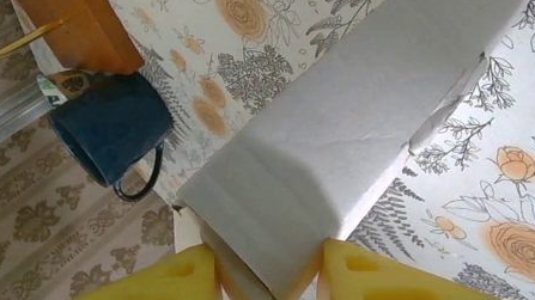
1. For the mug to be kept by the crop, which half of the frame should be trimmed off, left or right?
A) right
B) left
A)
2. If the gripper was sweeping rightward in the camera view to line up with the mug and stopped now, which describes its error, overshot or stopped short?
A) stopped short
B) overshot
B)
